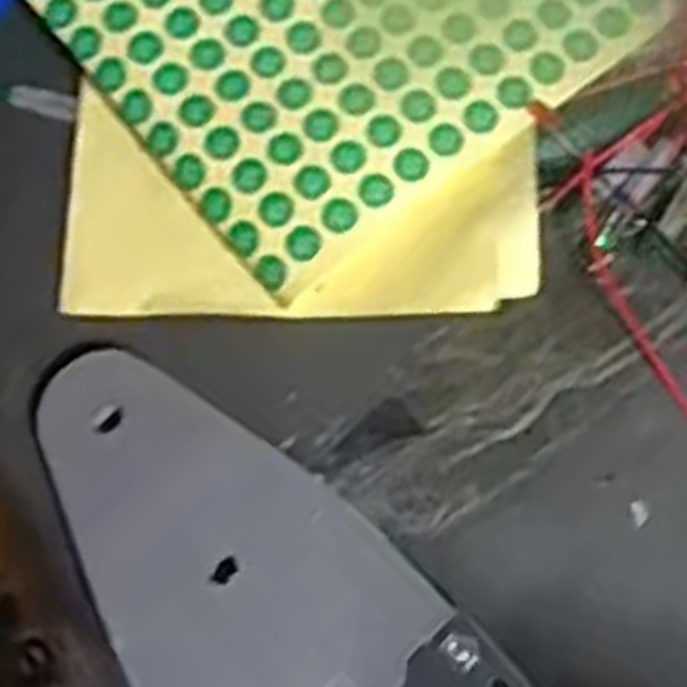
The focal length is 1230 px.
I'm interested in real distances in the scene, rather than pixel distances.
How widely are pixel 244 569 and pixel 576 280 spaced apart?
0.389 feet

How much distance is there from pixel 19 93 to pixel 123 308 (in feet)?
0.241

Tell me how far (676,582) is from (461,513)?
58 millimetres

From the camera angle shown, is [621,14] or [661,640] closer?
[661,640]

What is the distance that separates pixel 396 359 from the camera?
33.7cm

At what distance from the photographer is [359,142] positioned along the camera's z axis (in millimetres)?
335

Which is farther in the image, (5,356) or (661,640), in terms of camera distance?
(5,356)

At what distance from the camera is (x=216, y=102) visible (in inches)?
13.46

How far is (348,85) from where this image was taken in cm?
33.9

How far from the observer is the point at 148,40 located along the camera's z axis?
13.73 inches

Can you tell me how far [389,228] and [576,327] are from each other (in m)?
0.058

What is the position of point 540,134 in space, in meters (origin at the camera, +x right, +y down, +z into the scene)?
(0.054, -0.058, 0.336)

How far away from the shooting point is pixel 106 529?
1.043ft

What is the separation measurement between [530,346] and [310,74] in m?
0.097

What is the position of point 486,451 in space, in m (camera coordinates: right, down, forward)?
(0.038, 0.029, 0.325)

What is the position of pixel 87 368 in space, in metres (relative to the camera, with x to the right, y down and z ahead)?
(-0.067, 0.006, 0.335)

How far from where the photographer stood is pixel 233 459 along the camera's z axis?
32.1 cm

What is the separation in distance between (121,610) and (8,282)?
0.103 meters

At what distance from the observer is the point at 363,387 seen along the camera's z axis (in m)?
0.336

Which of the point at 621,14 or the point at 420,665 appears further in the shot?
the point at 621,14

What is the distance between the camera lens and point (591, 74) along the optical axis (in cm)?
33.9
